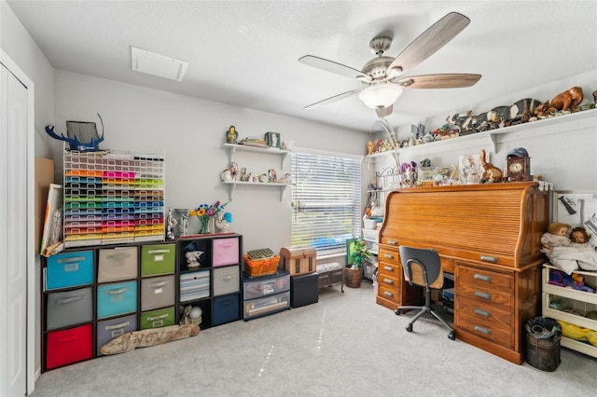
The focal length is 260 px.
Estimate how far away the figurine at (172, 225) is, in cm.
264.8
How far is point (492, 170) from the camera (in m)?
2.764
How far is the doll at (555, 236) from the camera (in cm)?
239.5
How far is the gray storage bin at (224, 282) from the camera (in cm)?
280.1
